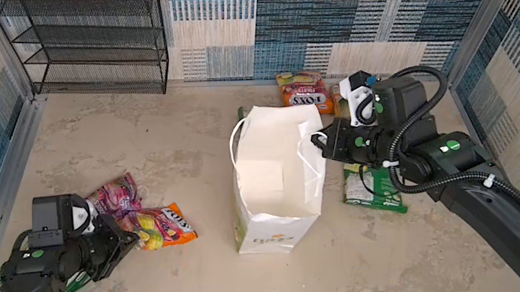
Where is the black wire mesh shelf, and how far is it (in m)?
(78, 29), 1.135 m
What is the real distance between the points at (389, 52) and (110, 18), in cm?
75.7
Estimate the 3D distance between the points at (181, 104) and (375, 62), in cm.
56.0
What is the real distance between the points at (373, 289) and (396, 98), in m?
0.465
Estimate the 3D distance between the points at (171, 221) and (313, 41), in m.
0.623
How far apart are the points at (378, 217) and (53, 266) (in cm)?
69.0
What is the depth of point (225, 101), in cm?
121.1
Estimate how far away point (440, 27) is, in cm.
116.7
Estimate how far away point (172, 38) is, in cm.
116.3
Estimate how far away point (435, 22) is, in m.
1.155
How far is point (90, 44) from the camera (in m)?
1.173
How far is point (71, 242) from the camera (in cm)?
69.3
